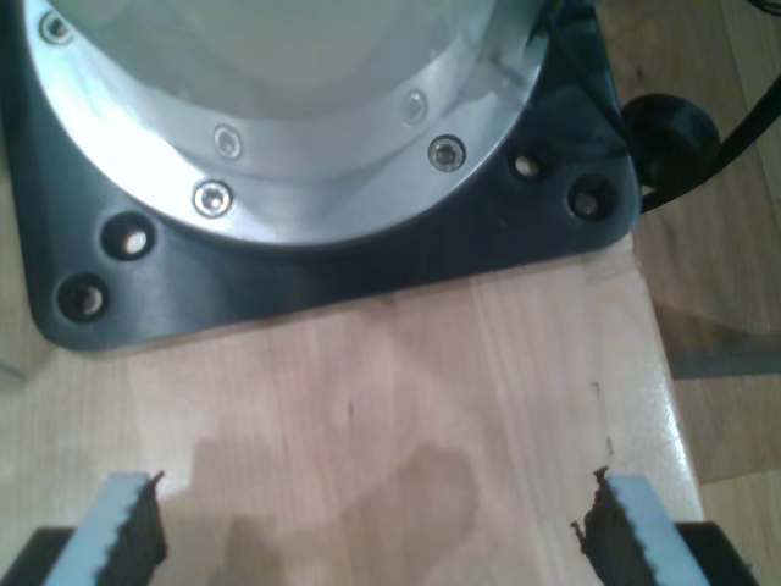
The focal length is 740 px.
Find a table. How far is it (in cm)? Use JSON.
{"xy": [403, 403], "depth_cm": 17.8}
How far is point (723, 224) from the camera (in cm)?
87.4
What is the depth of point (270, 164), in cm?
16.4
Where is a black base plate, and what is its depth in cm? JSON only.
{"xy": [305, 287], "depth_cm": 17.7}
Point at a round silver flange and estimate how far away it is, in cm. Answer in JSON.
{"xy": [282, 134], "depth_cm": 15.8}
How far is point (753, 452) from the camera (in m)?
0.786
